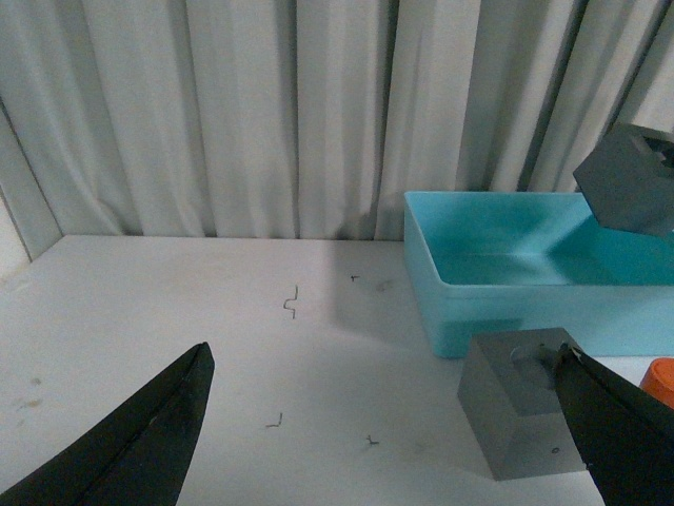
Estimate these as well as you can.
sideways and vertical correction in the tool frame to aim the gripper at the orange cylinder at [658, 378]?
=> Right 9.7 in / down 7.0 in.
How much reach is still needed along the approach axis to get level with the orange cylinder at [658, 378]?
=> 6.3 in.
